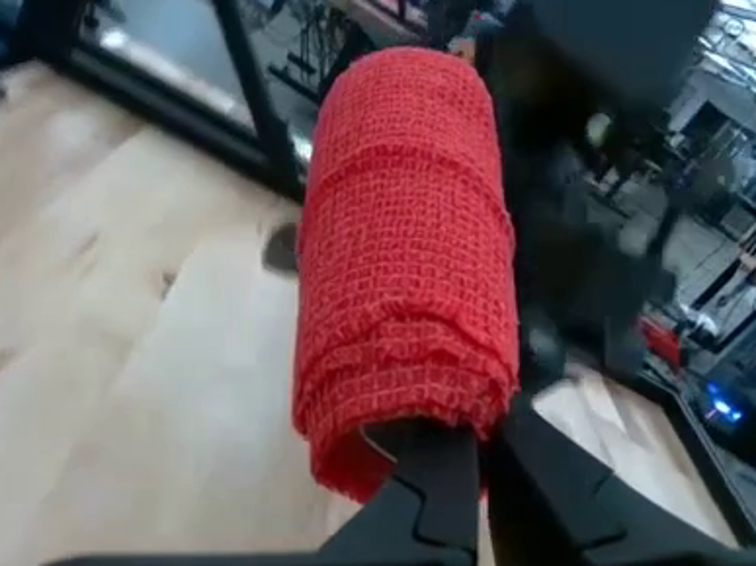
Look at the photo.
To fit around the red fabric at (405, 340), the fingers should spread 3.8 cm.
